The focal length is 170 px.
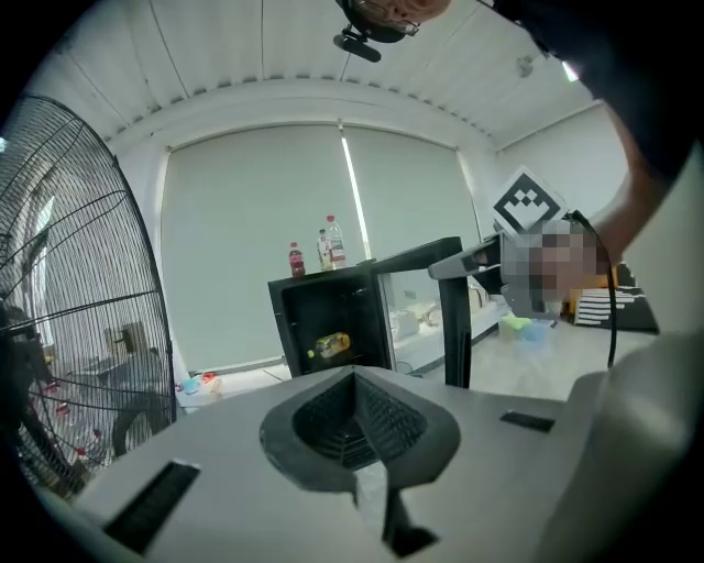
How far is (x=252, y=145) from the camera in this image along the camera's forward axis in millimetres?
1107

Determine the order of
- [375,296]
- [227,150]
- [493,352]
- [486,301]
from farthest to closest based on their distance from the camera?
1. [486,301]
2. [493,352]
3. [227,150]
4. [375,296]

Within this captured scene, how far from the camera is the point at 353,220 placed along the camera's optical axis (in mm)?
1378

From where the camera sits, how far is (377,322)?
1.975ft

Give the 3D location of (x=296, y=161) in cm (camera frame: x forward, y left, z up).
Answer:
(122.4, 45.6, 108.4)

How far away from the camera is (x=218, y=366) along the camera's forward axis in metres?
1.09

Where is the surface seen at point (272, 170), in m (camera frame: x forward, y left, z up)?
(1.173, 0.644, 0.963)

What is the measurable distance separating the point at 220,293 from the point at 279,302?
95.7 centimetres

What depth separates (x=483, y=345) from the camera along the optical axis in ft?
5.02

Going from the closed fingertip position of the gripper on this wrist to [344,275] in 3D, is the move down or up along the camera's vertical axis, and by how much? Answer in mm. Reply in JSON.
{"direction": "up", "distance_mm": 87}

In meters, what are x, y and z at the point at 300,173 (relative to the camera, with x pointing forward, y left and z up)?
(1.241, 0.408, 0.957)

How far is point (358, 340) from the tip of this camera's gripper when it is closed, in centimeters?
71.1

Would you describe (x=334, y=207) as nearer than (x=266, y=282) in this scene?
No

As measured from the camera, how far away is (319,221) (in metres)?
1.30

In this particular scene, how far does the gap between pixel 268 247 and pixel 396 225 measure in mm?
1140

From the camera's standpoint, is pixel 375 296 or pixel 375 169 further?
pixel 375 169

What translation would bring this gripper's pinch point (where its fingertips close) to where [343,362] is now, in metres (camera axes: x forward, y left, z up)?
(0.625, 0.031, -0.310)

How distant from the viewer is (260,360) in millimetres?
1193

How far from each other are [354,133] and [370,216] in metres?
0.95

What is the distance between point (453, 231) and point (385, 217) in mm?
923

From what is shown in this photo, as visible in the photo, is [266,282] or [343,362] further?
[266,282]

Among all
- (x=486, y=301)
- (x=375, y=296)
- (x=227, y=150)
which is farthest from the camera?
(x=486, y=301)

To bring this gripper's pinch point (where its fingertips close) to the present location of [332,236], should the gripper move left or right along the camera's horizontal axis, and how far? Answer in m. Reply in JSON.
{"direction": "left", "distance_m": 0.072}

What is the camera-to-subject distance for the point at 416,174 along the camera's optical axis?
5.109ft

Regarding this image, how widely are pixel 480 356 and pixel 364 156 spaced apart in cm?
235.0

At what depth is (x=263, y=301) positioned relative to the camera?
119.8 cm

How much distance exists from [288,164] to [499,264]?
1618 mm
